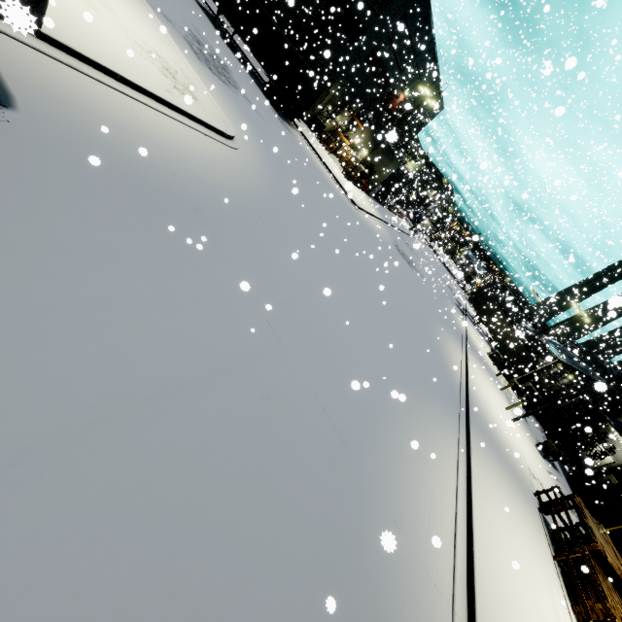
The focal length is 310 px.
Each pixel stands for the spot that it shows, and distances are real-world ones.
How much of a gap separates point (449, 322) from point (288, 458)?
91.6 ft

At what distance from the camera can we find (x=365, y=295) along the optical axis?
47.3ft

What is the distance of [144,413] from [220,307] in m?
2.73

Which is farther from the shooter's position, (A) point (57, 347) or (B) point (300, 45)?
(B) point (300, 45)

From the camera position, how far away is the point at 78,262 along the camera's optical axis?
4582mm

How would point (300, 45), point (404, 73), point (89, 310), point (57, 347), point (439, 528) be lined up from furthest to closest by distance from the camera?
point (404, 73) → point (300, 45) → point (439, 528) → point (89, 310) → point (57, 347)

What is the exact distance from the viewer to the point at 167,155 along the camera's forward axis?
8344 mm

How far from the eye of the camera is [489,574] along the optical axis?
7664 millimetres

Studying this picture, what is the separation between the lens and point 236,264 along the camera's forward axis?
25.4ft

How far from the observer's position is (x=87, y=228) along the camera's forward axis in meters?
5.06

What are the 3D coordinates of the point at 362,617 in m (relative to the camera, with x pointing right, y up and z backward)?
(0.77, -4.64, -4.70)

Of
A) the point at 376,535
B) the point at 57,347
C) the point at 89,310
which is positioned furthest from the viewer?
the point at 376,535

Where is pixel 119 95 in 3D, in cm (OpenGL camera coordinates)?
(-509, 571, -824)

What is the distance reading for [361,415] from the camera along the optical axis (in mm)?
8016

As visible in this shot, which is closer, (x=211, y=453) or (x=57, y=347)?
(x=57, y=347)

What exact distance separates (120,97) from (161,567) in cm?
1030

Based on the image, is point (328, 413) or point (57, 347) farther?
point (328, 413)

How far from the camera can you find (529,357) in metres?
41.5

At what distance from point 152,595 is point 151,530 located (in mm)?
555

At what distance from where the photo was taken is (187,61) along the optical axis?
13688 mm

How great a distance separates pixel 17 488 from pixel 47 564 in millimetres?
713

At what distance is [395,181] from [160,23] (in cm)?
3289

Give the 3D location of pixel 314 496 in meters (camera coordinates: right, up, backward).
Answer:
(0.06, -3.19, -5.36)
